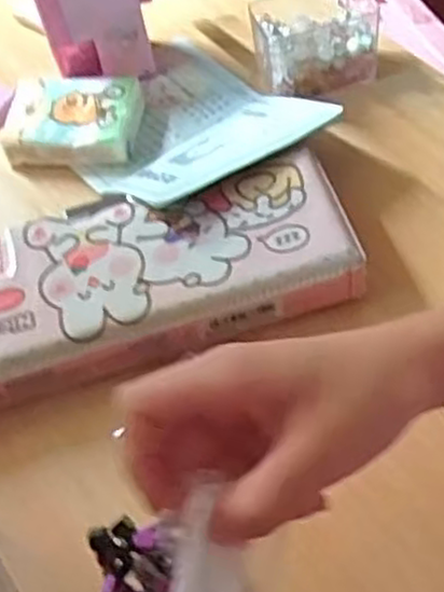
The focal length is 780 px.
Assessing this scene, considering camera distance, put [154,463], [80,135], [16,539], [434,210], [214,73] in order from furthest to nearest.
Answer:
1. [214,73]
2. [80,135]
3. [434,210]
4. [16,539]
5. [154,463]

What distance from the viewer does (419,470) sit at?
0.33 meters

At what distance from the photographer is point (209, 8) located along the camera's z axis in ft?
1.81

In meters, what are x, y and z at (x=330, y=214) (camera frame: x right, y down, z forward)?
(0.054, -0.040, 0.384)

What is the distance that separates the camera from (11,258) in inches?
15.48

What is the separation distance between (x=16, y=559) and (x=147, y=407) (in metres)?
0.15

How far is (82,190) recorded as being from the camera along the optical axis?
1.519 ft

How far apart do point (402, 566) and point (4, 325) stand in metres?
0.21

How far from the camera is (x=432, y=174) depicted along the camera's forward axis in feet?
1.42

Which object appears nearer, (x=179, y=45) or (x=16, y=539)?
(x=16, y=539)

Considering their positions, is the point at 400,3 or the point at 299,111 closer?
the point at 299,111

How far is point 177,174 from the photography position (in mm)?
413

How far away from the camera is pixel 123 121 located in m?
0.46

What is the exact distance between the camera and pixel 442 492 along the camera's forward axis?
1.070 feet

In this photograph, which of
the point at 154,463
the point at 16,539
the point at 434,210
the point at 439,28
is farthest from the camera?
the point at 439,28

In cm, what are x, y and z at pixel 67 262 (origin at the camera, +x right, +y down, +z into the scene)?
(-7.3, -1.6, 38.7)

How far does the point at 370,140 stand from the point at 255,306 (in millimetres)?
149

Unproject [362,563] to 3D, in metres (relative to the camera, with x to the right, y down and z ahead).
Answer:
(0.058, 0.110, 0.315)

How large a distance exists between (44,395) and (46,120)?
6.86 inches

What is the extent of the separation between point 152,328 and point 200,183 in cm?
7.7

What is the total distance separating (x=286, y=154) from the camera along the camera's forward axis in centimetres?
40.7

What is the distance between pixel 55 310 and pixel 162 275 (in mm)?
51

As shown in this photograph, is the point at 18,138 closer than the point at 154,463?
No
